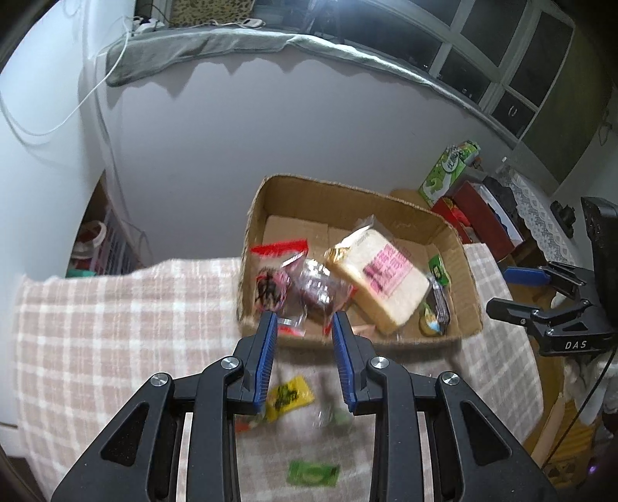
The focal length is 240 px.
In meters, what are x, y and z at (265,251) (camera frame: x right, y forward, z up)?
(-0.034, 0.208, 0.004)

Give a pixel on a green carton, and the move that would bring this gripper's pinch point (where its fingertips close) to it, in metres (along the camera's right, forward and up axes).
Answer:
(448, 170), offset (0.533, 0.592, 0.353)

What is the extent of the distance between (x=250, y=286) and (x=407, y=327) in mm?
177

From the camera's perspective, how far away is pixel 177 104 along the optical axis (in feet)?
1.30

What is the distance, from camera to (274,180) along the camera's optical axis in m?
0.25

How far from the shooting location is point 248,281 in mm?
188

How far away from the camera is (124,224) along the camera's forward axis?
2.032 ft

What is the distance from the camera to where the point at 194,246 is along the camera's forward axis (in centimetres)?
82.6

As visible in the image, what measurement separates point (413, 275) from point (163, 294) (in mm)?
264

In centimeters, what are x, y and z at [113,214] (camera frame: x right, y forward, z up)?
(-58.9, 54.9, 12.8)

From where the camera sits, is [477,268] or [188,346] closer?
[188,346]

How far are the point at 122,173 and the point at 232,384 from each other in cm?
68.6

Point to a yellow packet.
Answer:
[288,398]

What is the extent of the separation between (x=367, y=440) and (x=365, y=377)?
174 mm

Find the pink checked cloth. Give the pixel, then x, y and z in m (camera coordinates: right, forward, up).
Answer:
(116, 309), at (-0.191, 0.180, -0.054)

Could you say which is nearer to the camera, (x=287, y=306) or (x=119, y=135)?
(x=287, y=306)

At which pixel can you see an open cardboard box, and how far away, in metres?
(348,193), 0.267 metres

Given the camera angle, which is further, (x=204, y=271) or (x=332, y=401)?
(x=204, y=271)

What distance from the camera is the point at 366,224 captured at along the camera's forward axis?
0.26m

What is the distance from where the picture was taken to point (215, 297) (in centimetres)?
22.1

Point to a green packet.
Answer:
(313,473)

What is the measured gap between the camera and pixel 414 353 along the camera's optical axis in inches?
9.29

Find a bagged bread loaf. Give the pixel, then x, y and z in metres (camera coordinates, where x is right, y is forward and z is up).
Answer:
[379, 278], at (0.074, 0.227, -0.022)
